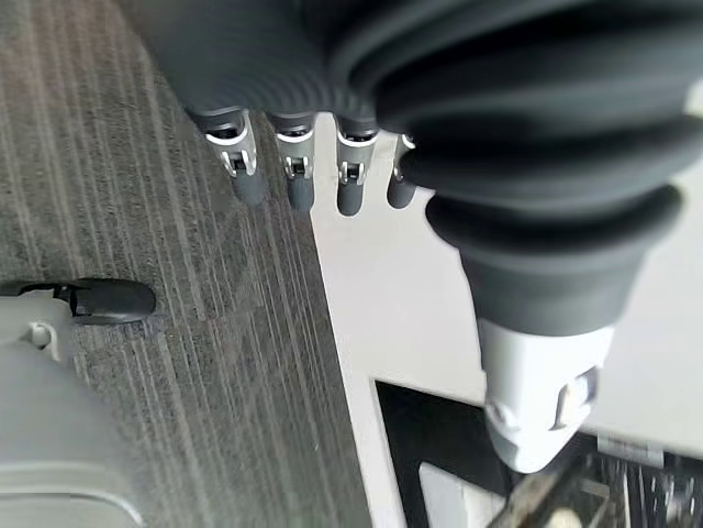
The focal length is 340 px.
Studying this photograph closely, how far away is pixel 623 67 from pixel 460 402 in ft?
1.70

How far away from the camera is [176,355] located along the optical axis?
55.2 centimetres

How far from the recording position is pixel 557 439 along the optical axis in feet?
0.24

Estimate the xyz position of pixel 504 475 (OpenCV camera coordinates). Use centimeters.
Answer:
(19.8, 26.1, 46.3)

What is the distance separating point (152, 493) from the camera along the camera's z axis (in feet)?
1.72

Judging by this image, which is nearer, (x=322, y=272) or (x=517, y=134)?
(x=517, y=134)

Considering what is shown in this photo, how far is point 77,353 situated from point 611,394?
66.5 centimetres

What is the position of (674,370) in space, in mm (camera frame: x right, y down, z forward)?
(282, 77, 302)

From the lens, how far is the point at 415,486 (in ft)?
2.04

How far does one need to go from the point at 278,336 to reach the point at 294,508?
34.2 centimetres

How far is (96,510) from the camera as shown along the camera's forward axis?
12.4cm

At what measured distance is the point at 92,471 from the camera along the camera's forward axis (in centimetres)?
13.7

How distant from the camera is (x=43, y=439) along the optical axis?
0.14m

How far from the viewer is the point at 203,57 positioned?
0.07 metres

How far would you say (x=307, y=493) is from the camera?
2.253 ft

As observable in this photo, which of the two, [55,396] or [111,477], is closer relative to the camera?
[111,477]

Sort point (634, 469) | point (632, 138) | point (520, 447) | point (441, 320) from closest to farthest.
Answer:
point (632, 138), point (520, 447), point (634, 469), point (441, 320)

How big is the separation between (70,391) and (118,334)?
0.38 m

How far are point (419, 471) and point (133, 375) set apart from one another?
498 mm

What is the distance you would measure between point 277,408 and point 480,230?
2.190 feet

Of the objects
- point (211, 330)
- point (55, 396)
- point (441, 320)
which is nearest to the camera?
point (55, 396)

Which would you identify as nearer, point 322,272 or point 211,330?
point 211,330

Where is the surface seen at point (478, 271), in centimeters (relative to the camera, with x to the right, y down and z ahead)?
(2.3, -0.2, 6.5)
